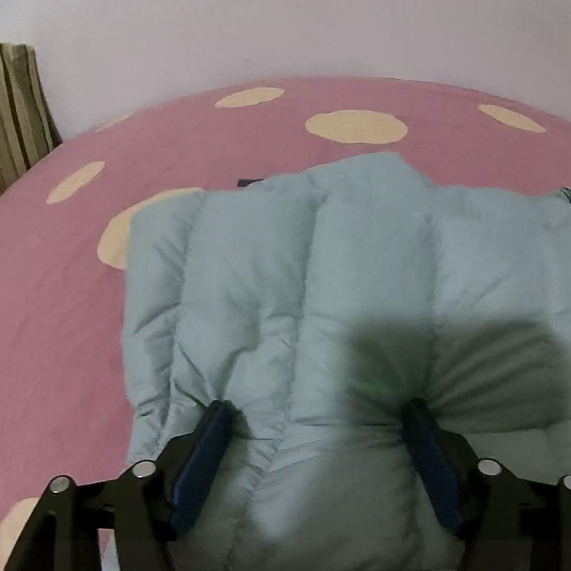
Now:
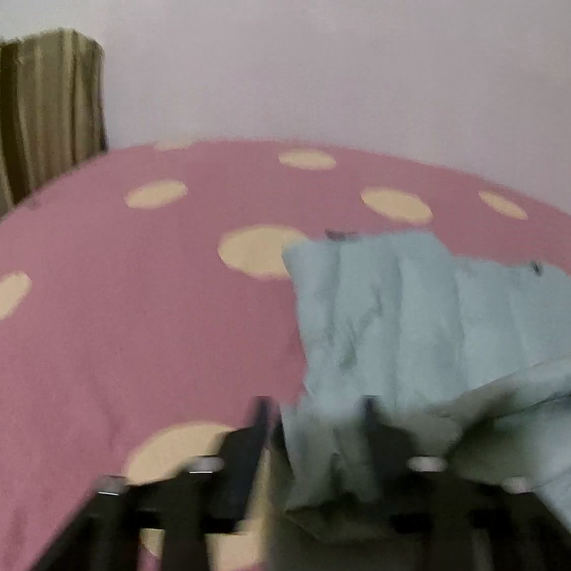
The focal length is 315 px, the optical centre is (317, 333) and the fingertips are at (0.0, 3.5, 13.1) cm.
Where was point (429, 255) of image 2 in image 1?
[385, 191]
